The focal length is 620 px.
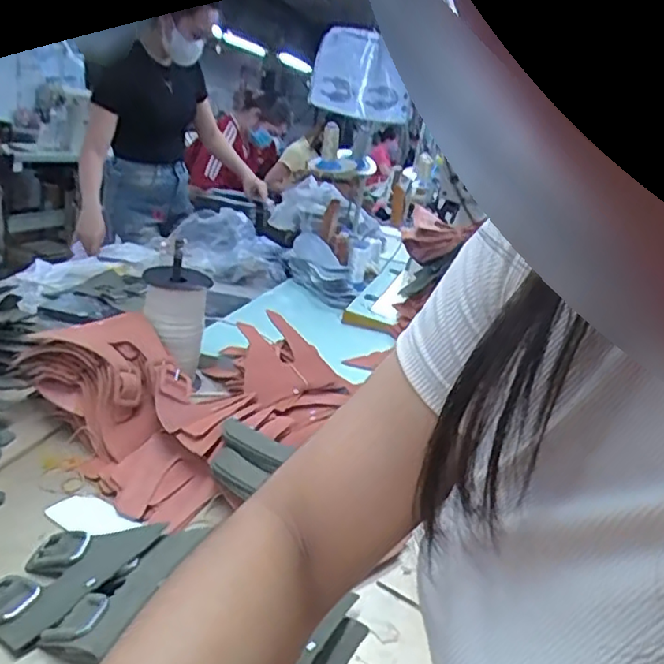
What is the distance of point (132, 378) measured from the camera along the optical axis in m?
0.761

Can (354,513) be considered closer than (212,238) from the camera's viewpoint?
Yes

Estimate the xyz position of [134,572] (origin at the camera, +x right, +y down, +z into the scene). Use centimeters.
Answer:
(-16.7, 20.3, 52.9)

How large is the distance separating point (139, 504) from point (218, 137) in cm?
173.9

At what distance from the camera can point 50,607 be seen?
503 millimetres

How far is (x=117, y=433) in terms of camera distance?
73.8 cm

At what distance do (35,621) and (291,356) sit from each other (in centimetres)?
51.2

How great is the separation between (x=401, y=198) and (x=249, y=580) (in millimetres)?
2584

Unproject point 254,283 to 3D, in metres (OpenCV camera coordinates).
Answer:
(-0.185, -0.116, 1.490)

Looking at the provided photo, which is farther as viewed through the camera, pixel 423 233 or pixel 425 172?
pixel 425 172

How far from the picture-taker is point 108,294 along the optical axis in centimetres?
121.1

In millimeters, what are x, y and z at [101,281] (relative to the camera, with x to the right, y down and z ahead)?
(-465, -103, 1260)

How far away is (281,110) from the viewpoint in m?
2.607

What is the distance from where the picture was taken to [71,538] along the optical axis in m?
0.572

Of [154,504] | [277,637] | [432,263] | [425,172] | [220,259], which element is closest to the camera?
[277,637]

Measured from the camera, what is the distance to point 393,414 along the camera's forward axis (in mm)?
312

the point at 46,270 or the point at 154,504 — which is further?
the point at 46,270

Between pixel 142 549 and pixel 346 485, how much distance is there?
31.9cm

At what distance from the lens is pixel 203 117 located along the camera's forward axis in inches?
81.23

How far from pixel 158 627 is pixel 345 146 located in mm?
1642

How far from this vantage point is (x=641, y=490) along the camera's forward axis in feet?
0.656

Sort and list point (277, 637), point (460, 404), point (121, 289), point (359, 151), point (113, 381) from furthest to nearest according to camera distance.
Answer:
1. point (359, 151)
2. point (121, 289)
3. point (113, 381)
4. point (277, 637)
5. point (460, 404)

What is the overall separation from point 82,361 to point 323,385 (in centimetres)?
33.7
